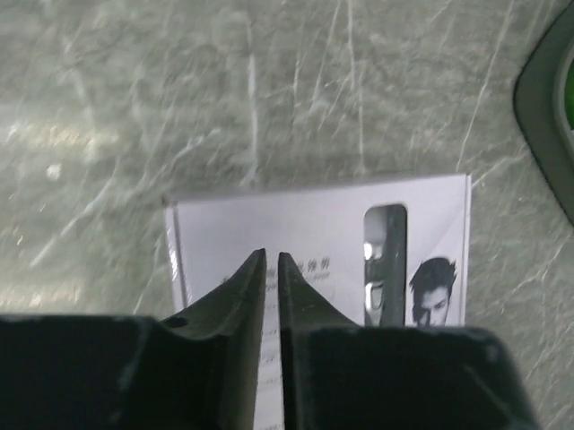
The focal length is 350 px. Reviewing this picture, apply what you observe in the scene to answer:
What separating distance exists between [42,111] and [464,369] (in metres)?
0.28

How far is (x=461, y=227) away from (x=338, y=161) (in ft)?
0.43

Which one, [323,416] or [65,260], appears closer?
[323,416]

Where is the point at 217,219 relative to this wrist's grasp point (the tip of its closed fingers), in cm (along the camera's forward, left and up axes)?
(8.6, 4.0, 1.7)

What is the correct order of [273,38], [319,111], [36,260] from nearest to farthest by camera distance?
[36,260] < [273,38] < [319,111]

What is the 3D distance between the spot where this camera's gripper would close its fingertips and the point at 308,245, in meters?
0.12

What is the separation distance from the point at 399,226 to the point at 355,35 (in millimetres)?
178

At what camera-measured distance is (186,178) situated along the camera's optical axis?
0.920ft

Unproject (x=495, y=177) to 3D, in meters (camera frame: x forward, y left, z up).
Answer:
(0.426, -0.257, 0.048)

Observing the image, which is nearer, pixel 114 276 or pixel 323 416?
pixel 323 416

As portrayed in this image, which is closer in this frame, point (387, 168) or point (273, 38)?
point (273, 38)

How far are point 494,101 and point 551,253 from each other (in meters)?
0.25

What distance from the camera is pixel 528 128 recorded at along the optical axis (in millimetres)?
414

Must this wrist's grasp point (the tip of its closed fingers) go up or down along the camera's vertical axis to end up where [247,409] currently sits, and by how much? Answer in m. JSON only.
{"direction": "down", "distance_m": 0.034}

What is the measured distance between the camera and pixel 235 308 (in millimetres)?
86

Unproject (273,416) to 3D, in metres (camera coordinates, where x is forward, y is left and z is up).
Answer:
(0.278, 0.009, -0.159)

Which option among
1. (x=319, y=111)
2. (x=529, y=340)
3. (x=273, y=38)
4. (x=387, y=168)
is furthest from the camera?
(x=529, y=340)

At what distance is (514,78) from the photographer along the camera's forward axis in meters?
0.41

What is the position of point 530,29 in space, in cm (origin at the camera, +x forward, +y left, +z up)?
(40.8, -28.7, 22.1)

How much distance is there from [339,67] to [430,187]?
0.14m

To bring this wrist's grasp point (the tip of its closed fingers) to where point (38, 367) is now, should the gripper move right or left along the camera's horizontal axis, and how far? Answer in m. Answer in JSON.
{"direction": "left", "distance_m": 0.016}

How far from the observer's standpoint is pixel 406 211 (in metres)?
0.30

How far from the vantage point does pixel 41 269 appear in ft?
0.82

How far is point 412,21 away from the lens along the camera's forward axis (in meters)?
0.34

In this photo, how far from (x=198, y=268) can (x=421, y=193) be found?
198mm

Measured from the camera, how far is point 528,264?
0.48m

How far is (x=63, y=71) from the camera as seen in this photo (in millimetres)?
236
